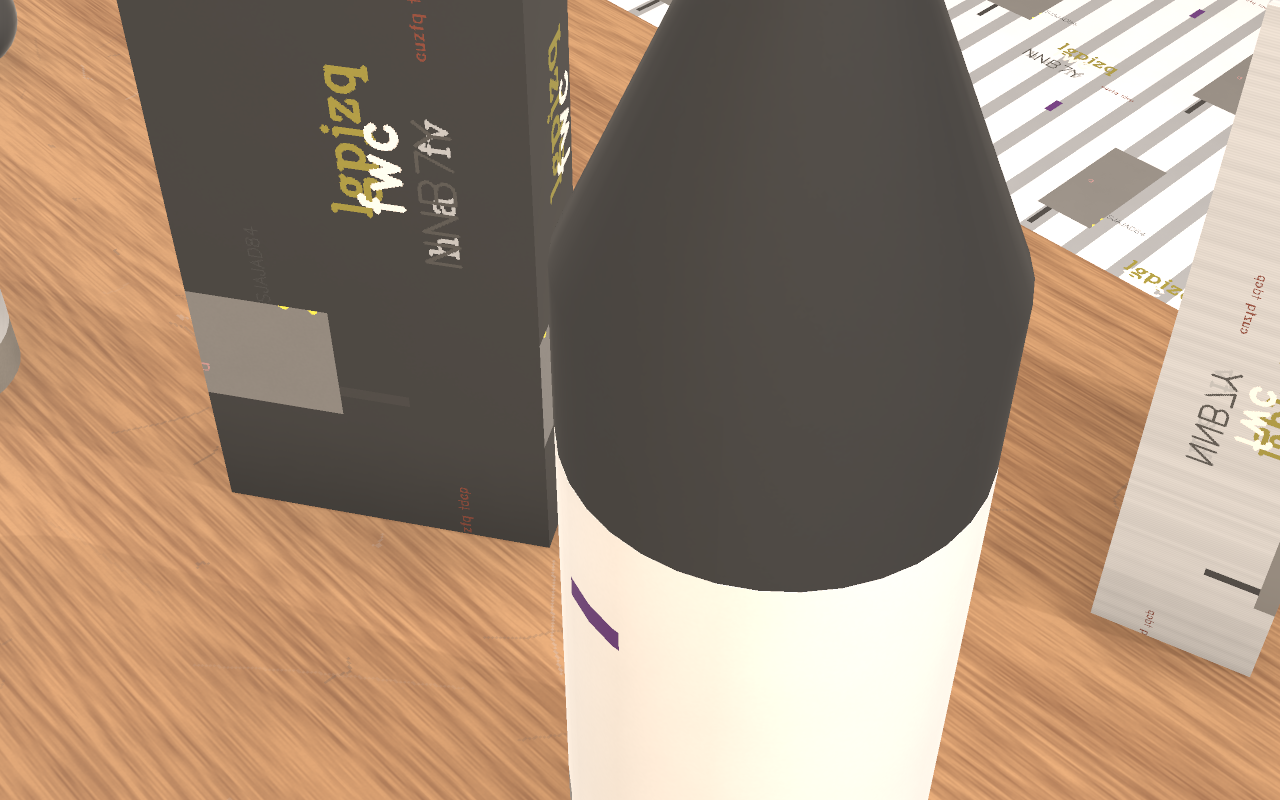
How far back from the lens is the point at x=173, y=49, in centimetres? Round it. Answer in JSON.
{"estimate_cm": 38}
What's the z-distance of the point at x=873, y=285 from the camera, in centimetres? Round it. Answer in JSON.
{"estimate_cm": 23}
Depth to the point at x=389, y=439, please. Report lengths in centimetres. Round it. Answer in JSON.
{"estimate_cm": 45}
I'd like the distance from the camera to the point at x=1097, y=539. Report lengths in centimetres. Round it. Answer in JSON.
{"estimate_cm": 47}
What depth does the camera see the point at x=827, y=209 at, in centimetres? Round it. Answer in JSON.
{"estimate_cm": 23}
